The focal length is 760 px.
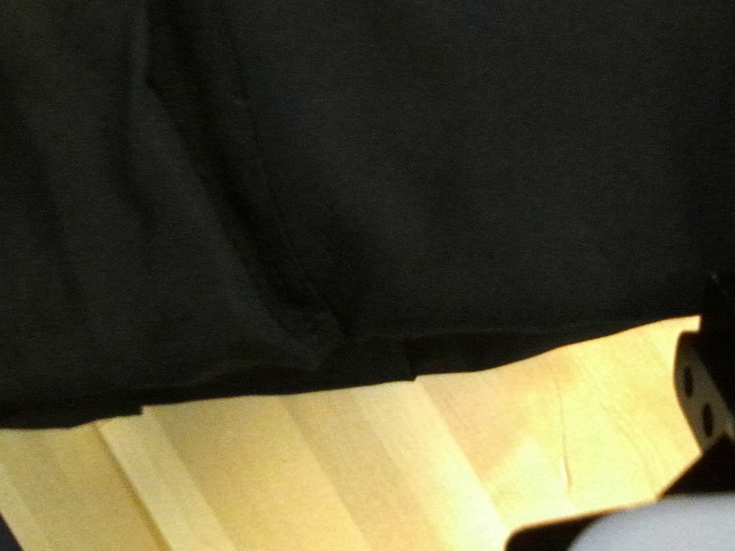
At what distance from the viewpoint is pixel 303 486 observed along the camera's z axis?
32.4 cm

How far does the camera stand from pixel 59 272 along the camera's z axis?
0.199 m

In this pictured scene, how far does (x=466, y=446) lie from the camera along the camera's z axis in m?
0.298

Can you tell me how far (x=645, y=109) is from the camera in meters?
0.152

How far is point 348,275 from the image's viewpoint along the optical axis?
0.178 metres

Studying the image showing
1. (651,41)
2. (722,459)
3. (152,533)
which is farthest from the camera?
(152,533)

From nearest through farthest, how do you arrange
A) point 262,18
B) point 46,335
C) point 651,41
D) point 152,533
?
point 651,41
point 262,18
point 46,335
point 152,533

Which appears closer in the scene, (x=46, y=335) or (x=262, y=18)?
(x=262, y=18)

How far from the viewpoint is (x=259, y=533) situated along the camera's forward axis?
13.19 inches

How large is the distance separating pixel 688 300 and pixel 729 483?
0.061 metres

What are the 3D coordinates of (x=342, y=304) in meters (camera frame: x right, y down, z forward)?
(-0.005, 0.007, 0.181)

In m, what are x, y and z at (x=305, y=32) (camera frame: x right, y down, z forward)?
(-0.013, -0.053, 0.169)

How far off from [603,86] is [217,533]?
0.875ft

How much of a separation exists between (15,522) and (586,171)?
33.1 centimetres

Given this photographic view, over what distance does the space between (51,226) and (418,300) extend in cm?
9.4

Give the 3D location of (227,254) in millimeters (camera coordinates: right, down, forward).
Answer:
(-32, -5, 184)

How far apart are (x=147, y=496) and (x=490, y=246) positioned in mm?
246

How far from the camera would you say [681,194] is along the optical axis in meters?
0.153

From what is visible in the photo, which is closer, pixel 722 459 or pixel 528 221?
pixel 722 459

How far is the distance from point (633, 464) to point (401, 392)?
9.3 centimetres

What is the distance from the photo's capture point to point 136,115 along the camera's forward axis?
18.4 cm

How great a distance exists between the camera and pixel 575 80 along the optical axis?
6.12 inches

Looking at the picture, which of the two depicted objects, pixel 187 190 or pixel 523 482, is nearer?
pixel 187 190
